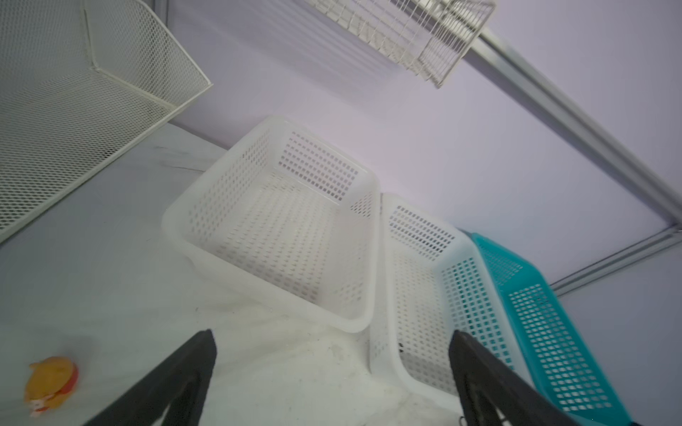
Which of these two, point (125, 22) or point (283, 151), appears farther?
point (283, 151)

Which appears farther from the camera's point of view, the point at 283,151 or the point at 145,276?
the point at 283,151

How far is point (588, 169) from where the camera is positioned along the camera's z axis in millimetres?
514

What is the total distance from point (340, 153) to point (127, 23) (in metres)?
0.36

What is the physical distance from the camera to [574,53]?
39.1 centimetres

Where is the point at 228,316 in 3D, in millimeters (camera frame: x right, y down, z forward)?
(-140, 133, 318)

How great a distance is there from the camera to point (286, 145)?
51.2 centimetres

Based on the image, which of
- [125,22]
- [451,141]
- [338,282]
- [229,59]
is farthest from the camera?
[451,141]

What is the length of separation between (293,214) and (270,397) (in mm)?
278

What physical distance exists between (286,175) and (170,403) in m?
0.49

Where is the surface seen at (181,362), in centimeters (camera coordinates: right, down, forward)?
(-4.9, 4.5, 7.6)

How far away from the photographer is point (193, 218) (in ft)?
0.96

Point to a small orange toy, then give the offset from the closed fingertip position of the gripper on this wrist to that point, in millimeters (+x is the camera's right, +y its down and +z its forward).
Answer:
(52, 380), offset (-228, 78, 99)

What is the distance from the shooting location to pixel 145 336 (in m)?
0.27

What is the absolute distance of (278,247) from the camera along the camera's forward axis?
16.26 inches

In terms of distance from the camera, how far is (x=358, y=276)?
1.142 ft

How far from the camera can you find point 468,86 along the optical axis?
0.43 meters

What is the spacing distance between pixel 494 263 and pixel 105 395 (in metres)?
0.78
